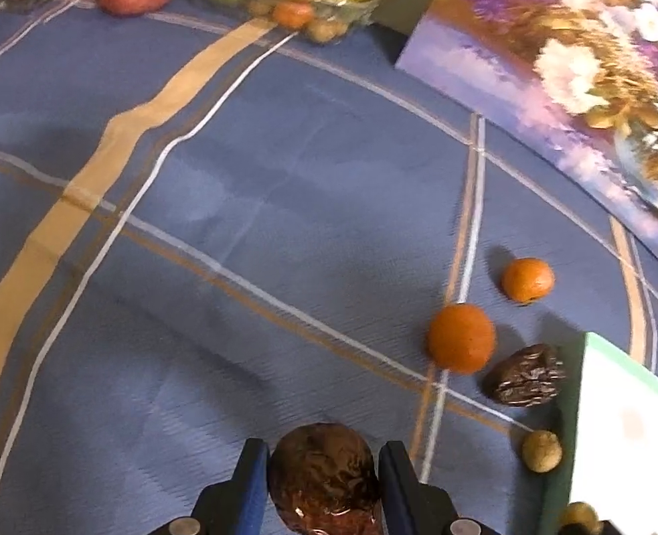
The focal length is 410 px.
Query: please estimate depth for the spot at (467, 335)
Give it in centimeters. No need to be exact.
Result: 20 centimeters.
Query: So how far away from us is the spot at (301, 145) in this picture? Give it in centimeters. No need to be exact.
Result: 27 centimeters.
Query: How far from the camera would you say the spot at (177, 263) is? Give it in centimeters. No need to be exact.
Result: 20 centimeters.
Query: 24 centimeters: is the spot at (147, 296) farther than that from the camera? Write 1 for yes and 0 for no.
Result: 0
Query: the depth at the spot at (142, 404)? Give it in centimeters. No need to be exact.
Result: 16 centimeters.
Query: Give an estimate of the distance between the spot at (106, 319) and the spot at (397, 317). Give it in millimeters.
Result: 154 millimeters.
